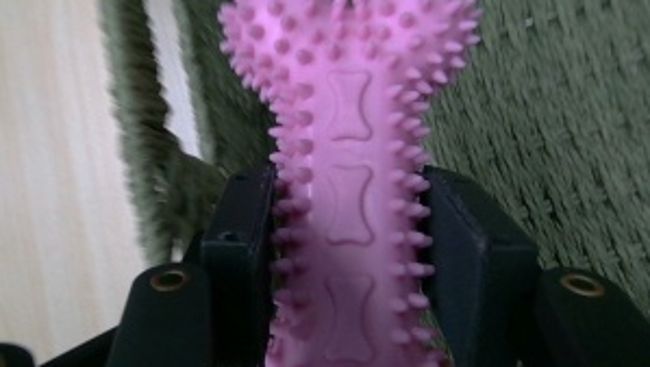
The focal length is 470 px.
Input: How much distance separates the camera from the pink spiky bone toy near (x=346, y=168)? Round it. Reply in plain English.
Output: 8 centimeters, roughly.
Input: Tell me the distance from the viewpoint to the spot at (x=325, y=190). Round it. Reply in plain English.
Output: It's 8 centimeters away.
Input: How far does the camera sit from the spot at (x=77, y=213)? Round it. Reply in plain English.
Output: Its depth is about 24 centimeters.
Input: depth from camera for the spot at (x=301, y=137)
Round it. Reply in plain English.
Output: Looks like 8 centimeters.
